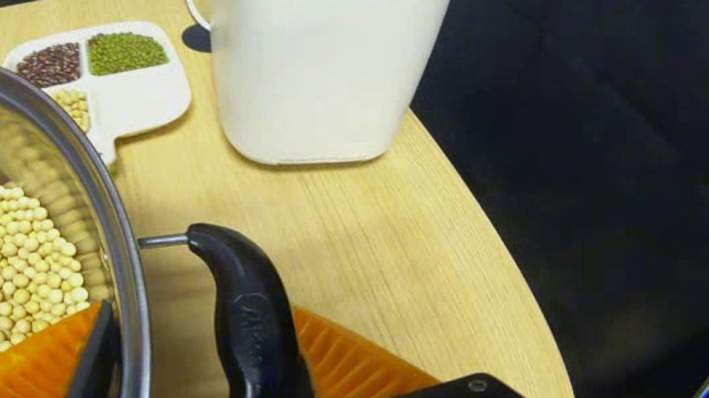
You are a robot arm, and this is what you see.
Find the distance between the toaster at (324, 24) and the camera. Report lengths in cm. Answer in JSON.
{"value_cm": 19.7}
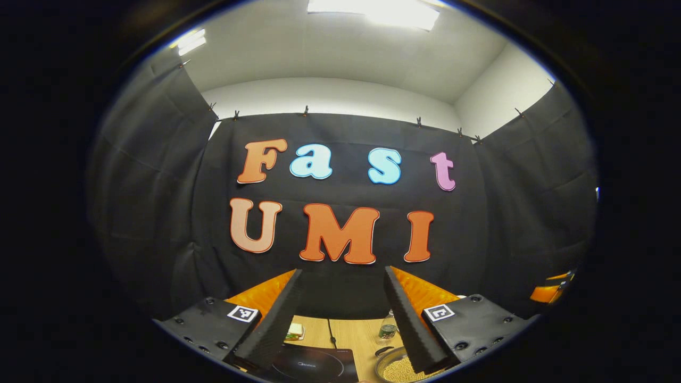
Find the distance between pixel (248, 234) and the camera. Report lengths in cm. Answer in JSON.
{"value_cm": 75.4}
